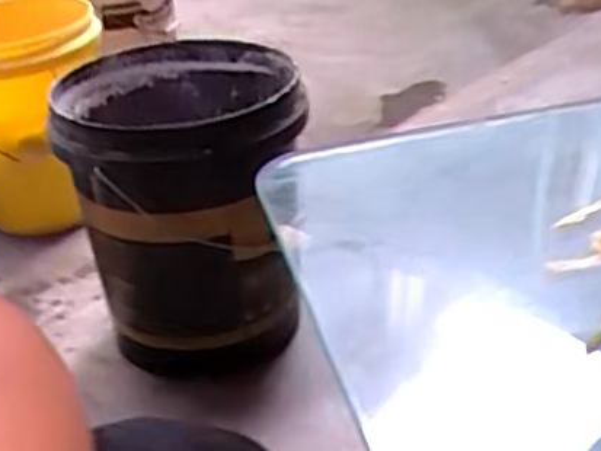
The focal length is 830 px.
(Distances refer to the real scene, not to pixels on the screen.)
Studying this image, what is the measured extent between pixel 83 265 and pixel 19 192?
0.519 ft

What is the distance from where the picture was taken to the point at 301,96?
0.91m

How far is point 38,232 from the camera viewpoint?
1.37m

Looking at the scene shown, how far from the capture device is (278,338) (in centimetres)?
101.1

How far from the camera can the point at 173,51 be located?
36.92 inches

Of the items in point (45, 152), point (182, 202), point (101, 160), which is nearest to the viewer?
point (101, 160)

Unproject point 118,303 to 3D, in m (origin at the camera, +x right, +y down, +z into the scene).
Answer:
(-0.212, 0.091, 0.966)

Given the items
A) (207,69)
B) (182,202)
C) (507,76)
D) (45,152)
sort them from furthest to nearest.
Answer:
(507,76) > (45,152) > (207,69) > (182,202)

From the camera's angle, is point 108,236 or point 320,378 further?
point 320,378

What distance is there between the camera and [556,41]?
6.819 feet

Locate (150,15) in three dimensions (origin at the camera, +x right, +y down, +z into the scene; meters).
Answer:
(-0.255, -0.357, 1.405)

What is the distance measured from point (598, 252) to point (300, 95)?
20.28 inches

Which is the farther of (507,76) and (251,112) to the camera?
(507,76)

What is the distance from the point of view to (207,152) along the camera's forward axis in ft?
2.68

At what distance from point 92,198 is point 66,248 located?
51.9 centimetres

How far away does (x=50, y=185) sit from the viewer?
123.6 cm

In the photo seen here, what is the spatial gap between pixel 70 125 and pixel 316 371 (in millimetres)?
446

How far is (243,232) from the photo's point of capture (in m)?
0.89

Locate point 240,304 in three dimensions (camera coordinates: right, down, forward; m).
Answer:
(-0.069, 0.092, 0.958)

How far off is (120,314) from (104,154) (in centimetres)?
23.1

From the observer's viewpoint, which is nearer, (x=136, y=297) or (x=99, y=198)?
(x=99, y=198)

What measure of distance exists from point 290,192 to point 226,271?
39.2 cm

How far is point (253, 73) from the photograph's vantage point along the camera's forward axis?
3.245 ft
